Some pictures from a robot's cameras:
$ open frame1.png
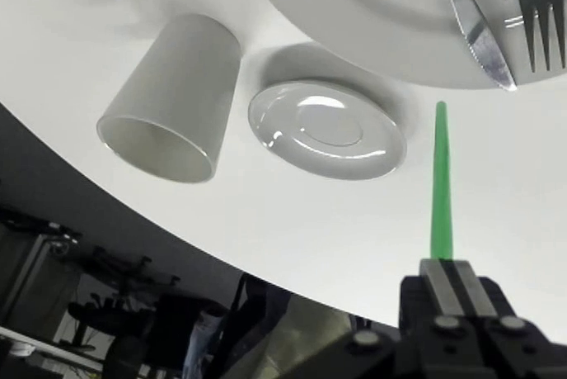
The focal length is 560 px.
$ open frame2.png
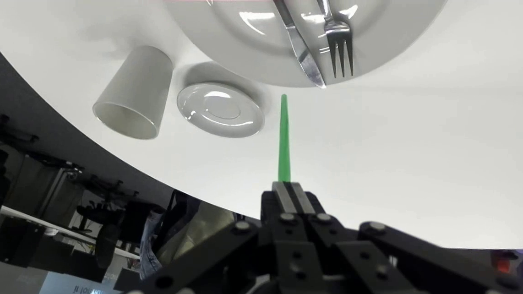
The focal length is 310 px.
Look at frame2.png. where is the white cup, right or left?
left
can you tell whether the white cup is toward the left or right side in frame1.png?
left
